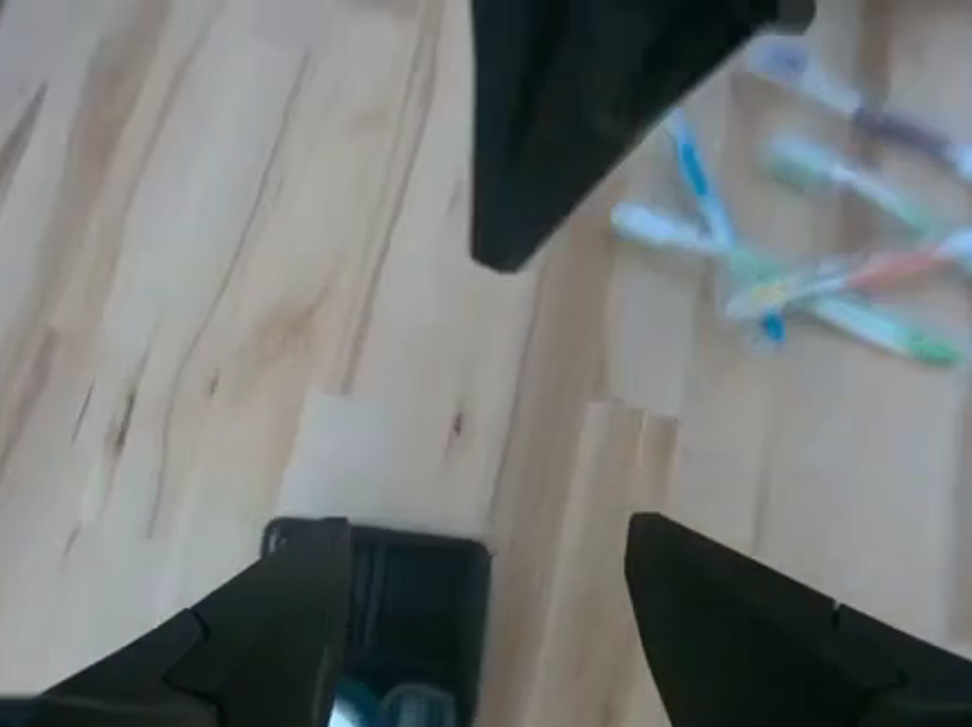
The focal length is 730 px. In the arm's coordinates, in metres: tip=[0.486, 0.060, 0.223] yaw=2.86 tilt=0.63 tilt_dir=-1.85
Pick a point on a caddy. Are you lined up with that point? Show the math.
Caddy: at (384, 654)
Where the gripper would land if lowered vertically: (462, 583)
Gap right in the picture ≈ -0.027 m
Gap up in the picture ≈ -0.023 m
Picture right, in the arm's axes = (cos(yaw), sin(yaw)) = (cos(2.86), sin(2.86)) = (-0.961, 0.278)
Picture up, in the arm's axes = (-sin(yaw), cos(yaw)) = (-0.278, -0.961)
Move = gap right × picture right + gap up × picture up = -0.027 × (-0.961, 0.278) + (-0.023) × (-0.278, -0.961) = (0.032, 0.015) m
Goal = tip + move = (0.486, 0.060) + (0.032, 0.015) = (0.518, 0.075) m
Distance to move = √(0.032² + 0.015²) = 0.035 m
Lined up (within 0.02 m)? 0.035 ≥ 0.02, so no
